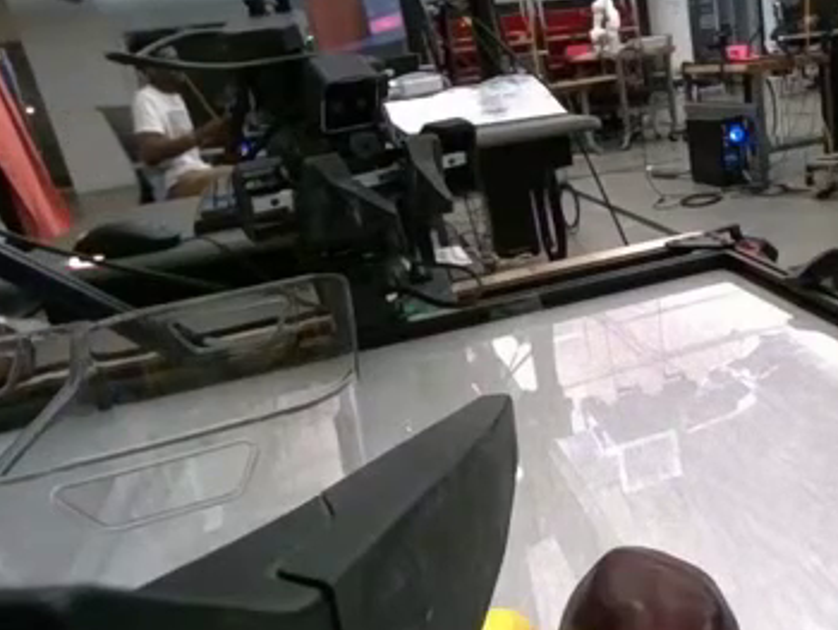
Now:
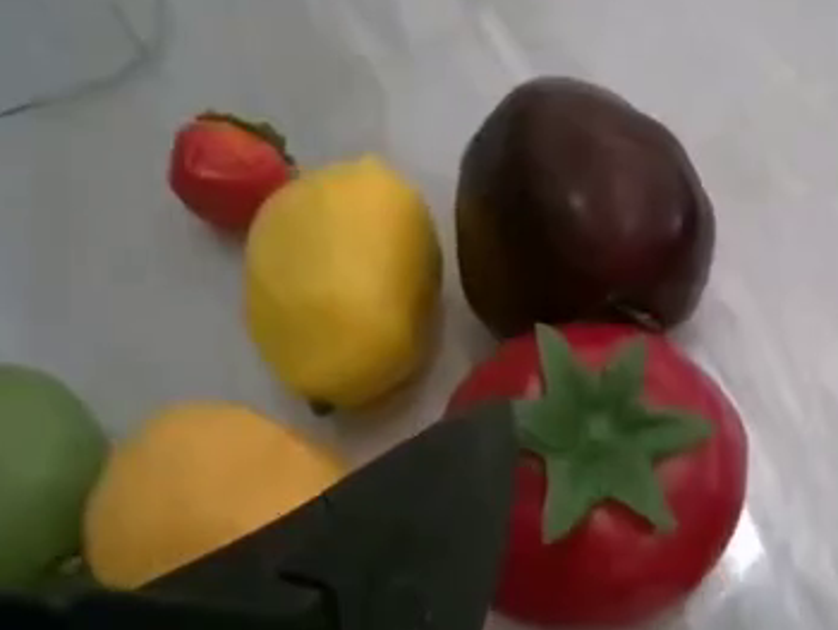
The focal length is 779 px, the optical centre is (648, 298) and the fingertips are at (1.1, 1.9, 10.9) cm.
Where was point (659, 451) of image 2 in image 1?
out of view
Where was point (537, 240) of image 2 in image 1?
out of view
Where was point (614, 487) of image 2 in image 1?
out of view
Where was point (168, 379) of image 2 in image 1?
out of view
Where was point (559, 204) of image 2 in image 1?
[625, 608]
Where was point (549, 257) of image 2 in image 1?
out of view
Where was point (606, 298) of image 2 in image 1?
out of view
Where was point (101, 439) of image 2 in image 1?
out of view
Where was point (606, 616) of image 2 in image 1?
out of view
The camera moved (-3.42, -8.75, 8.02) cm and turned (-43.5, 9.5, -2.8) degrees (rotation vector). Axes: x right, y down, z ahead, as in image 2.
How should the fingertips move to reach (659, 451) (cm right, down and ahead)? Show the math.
Match in image 1: out of view, so can't triangulate
Depth ~ 16.7 cm
Right of the camera = (x - centre x) * depth / focal length = (659 - 648) * 16.7 / 779 = 0.2 cm
Down from the camera = (y - centre y) * depth / focal length = (451 - 298) * 16.7 / 779 = 3.3 cm
Offset = (right, down, depth) - fingertips = (0.2, 3.3, 16.7) - (1.1, 1.9, 10.9) = (-0.9, 1.4, 5.8) cm
Would closing now pinch that exact spot? no
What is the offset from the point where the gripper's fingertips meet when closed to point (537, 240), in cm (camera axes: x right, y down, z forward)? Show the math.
Match in image 1: out of view, so can't triangulate
Depth ~ 19.2 cm
Right of the camera = (x - centre x) * depth / focal length = (537 - 648) * 19.2 / 779 = -2.7 cm
Down from the camera = (y - centre y) * depth / focal length = (240 - 298) * 19.2 / 779 = -1.4 cm
Offset = (right, down, depth) - fingertips = (-2.7, -1.4, 19.2) - (1.1, 1.9, 10.9) = (-3.8, -3.3, 8.3) cm
Would closing now pinch that exact spot? no
